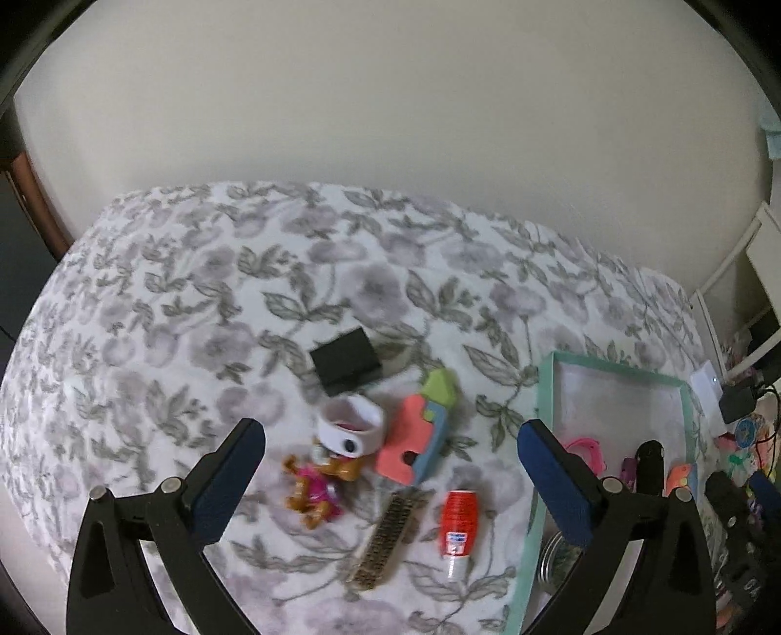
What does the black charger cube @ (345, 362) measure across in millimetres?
Close to 50 mm.

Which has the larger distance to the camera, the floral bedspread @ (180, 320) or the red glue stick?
The floral bedspread lies farther out.

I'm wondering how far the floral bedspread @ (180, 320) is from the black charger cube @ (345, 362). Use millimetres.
I get 209 mm.

